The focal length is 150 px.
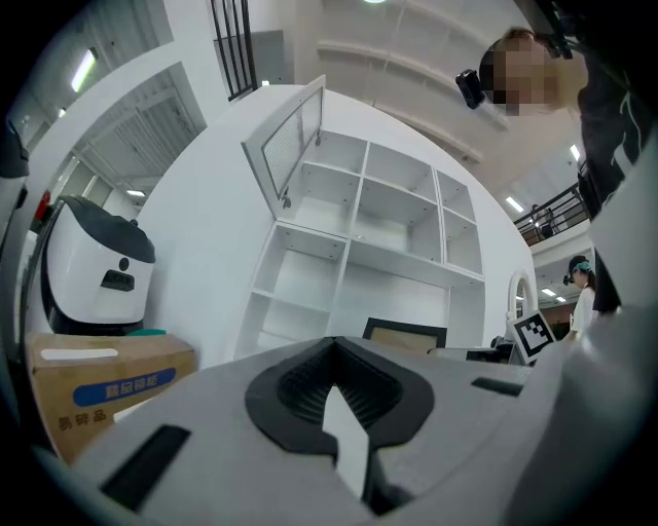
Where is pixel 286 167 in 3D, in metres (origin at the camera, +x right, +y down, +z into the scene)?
(-0.153, -0.332, 0.479)

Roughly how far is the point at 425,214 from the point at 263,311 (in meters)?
0.927

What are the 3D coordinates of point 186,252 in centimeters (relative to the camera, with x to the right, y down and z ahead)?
(-82.9, -6.4, 70.6)

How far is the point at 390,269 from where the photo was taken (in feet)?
2.428

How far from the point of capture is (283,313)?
26.77 inches

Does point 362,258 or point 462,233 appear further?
point 462,233

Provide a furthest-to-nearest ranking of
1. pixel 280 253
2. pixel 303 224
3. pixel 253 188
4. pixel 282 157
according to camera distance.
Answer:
1. pixel 253 188
2. pixel 280 253
3. pixel 303 224
4. pixel 282 157

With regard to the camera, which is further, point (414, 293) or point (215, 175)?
point (215, 175)

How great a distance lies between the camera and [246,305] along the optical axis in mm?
440

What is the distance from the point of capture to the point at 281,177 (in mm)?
467

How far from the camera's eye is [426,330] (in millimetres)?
236

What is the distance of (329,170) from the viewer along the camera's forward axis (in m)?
0.639

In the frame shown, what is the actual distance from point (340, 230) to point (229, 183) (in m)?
0.808

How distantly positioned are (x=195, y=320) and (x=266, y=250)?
22.95 inches

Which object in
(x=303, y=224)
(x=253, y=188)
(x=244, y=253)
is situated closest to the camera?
(x=303, y=224)

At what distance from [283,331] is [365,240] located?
0.532 meters

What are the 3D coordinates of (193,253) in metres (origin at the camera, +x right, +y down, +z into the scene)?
(-0.770, -0.057, 0.710)

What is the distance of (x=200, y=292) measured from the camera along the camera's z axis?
0.659m

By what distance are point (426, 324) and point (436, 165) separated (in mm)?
1392

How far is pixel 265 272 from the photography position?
1.789 ft

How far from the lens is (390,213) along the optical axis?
81.0cm

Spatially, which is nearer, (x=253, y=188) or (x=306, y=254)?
(x=306, y=254)

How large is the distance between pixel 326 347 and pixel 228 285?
78.0 cm
